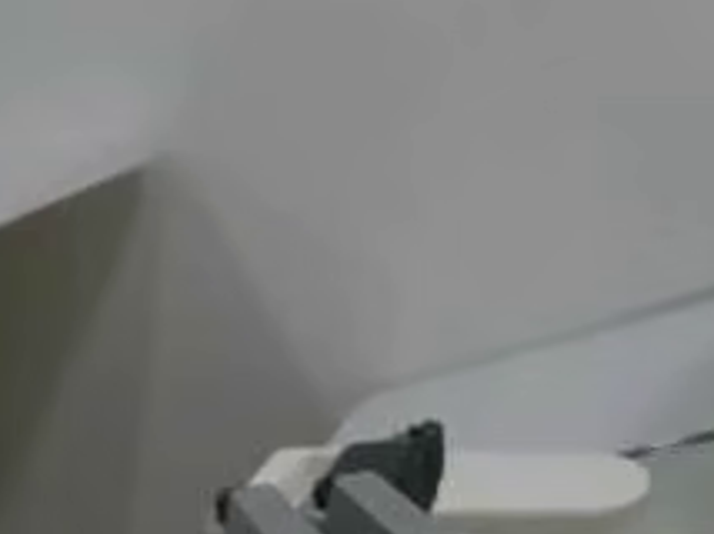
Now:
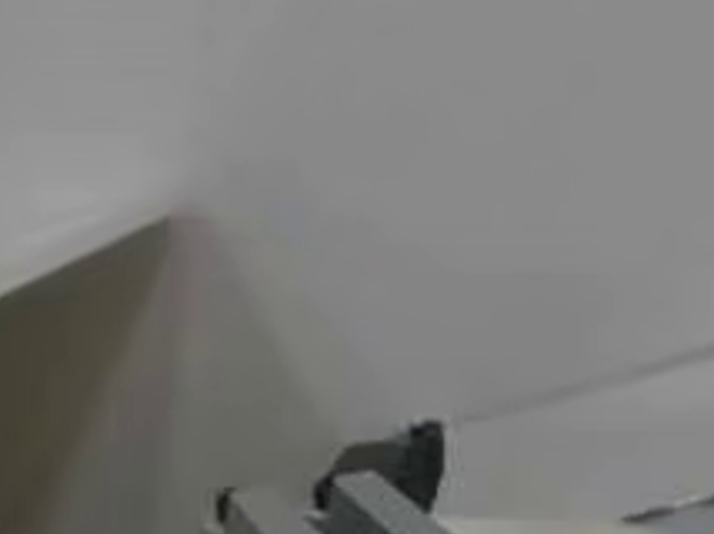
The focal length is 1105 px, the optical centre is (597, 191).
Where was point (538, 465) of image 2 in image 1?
[517, 411]
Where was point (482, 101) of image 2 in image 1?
[458, 47]
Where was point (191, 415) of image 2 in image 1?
[168, 367]
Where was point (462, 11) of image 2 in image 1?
out of view
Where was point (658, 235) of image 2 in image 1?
[638, 182]
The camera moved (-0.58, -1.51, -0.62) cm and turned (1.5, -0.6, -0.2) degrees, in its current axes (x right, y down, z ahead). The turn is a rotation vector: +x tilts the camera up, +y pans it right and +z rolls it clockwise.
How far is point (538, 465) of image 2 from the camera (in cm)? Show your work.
In image 1: (517, 411)
Lens distortion: small
Corrected for the turn = (517, 411) rotated by (-1.5, 0.6, 0.2) degrees = (527, 441)
Shift in y = 441 - 465 = -24 px
Pixels from centre = 441 - 191 = 250 px
Depth = (focal length · move down - pixels from centre · move ahead) / shift = (1105 · (-1.51) - 250 · (-0.62)) / (-24) = (-1668.55 - (-155)) / (-24) = -1513.55 / (-24) = 63.1 cm
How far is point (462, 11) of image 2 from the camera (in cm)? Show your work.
In image 1: out of view, so can't triangulate
Depth by eye ≈ 66.9 cm
